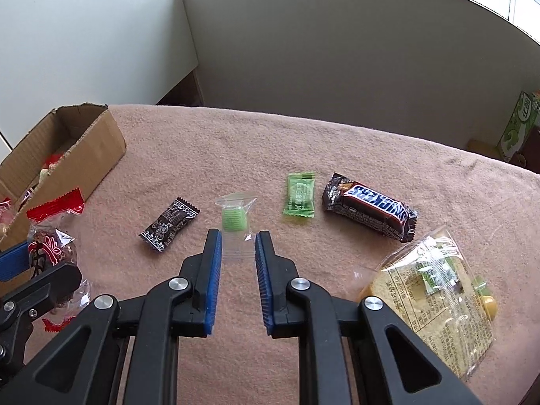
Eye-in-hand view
how wide would u say the green sweet near [300, 183] is
Give it in m.
Probably around 0.022 meters.
Tell me the distance from the viewpoint to the green sweet near [300, 183]. Give it in m.
Roughly 0.206 meters from the viewpoint.
What's the depth to the pink textured cloth near [237, 375]? Give it in m.
Depth: 0.115 meters.
